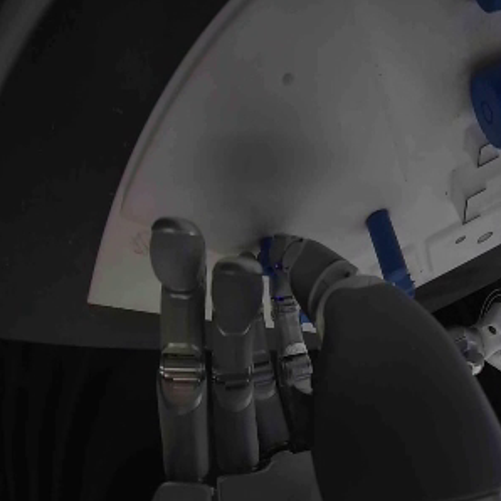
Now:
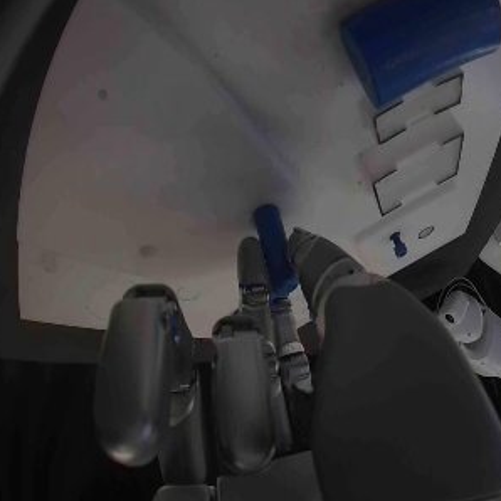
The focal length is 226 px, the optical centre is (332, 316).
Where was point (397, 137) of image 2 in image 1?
[491, 162]
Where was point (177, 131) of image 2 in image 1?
[341, 133]
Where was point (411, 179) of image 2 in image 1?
[492, 196]
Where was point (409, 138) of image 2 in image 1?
[498, 163]
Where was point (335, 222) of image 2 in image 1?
[418, 226]
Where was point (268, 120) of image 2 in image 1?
[399, 135]
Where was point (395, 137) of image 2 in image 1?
[490, 162]
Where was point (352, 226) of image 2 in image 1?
[429, 230]
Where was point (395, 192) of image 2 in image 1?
[478, 205]
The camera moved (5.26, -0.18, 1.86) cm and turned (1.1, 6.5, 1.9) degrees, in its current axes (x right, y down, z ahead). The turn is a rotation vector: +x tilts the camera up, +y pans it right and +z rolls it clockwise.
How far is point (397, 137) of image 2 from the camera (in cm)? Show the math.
In image 1: (491, 162)
Lens distortion: too large to triangulate
Estimated depth ≈ 11.1 cm
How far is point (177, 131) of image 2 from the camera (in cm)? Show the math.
In image 1: (341, 133)
Lens distortion: too large to triangulate
Estimated depth ≈ 6.5 cm
